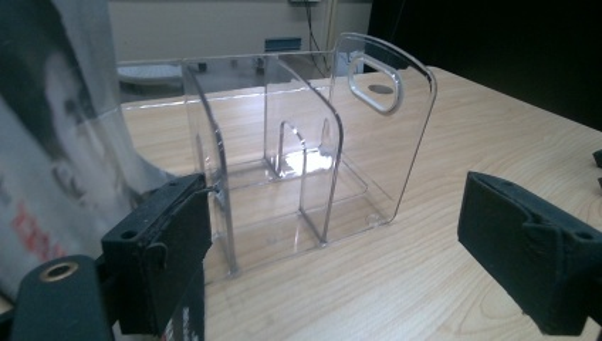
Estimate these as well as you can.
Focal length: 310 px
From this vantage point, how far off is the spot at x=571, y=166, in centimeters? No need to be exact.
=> 42
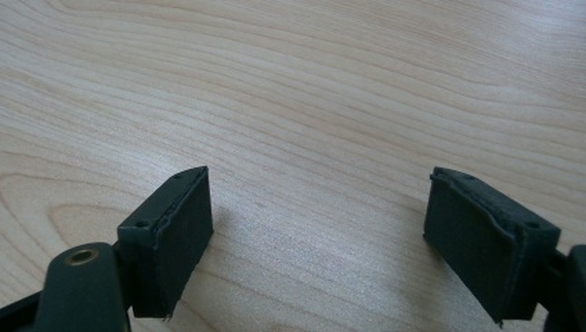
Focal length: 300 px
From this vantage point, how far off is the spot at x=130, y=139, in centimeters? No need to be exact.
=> 12
